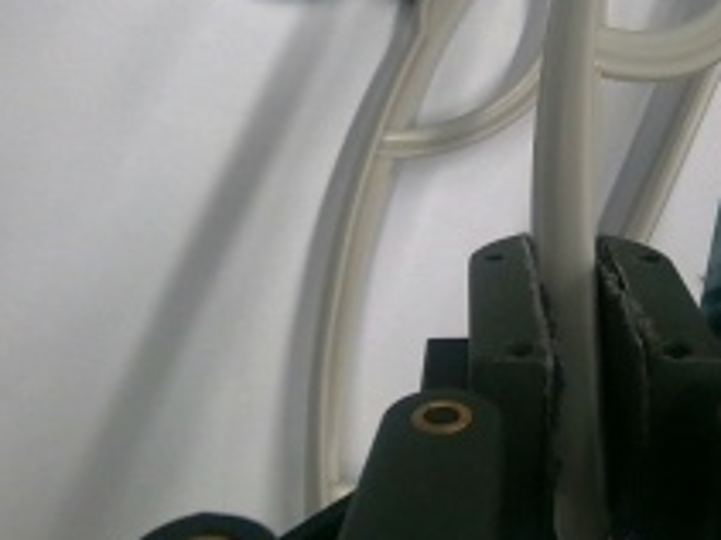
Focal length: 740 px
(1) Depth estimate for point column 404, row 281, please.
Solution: I'd estimate 23.1 centimeters.
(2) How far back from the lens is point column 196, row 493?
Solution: The depth is 20.9 centimeters.
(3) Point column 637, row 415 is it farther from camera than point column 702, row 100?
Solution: No.
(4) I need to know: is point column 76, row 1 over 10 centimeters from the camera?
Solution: Yes.
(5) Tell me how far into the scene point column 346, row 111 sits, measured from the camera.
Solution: Somewhere near 23.8 centimeters.
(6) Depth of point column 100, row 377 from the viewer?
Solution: Around 21.2 centimeters.
